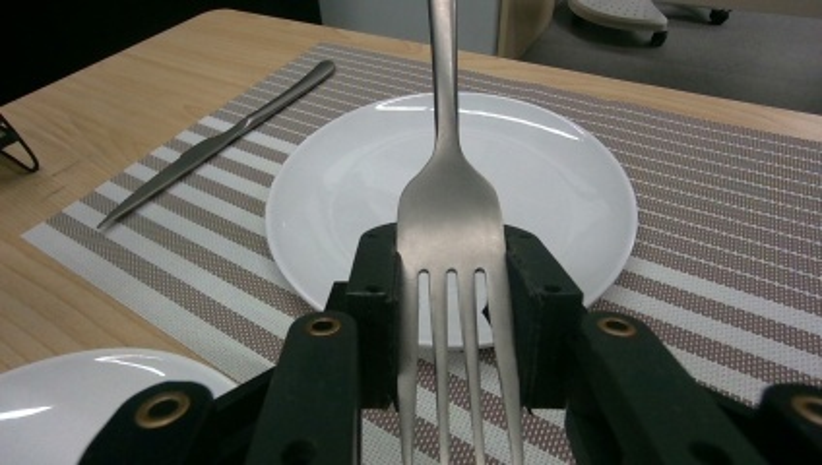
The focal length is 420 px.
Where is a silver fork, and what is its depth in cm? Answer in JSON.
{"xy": [448, 214], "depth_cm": 10.3}
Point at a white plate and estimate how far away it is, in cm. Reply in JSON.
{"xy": [555, 173], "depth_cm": 25.4}
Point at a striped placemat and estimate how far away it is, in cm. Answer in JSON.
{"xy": [720, 281], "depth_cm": 20.4}
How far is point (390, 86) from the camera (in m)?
0.354
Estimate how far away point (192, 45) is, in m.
0.441
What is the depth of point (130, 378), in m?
0.169
